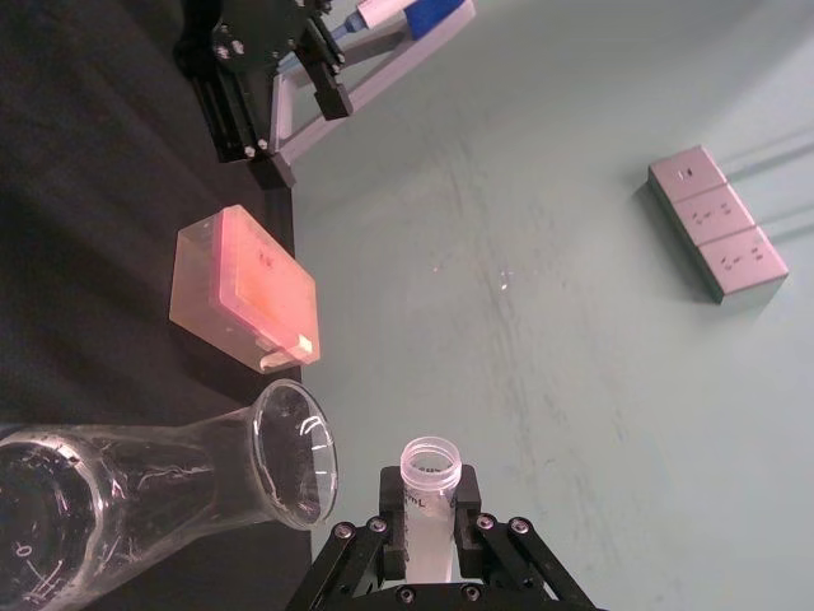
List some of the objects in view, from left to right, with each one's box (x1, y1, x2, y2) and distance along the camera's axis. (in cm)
1. clear glass flask: [0, 381, 337, 611], 15.6 cm
2. pink rectangular block: [169, 205, 319, 373], 33.3 cm
3. blue plastic part: [343, 10, 366, 33], 49.1 cm
4. pink rectangular block: [650, 146, 728, 205], 78.7 cm
5. pink rectangular block: [673, 185, 755, 246], 74.7 cm

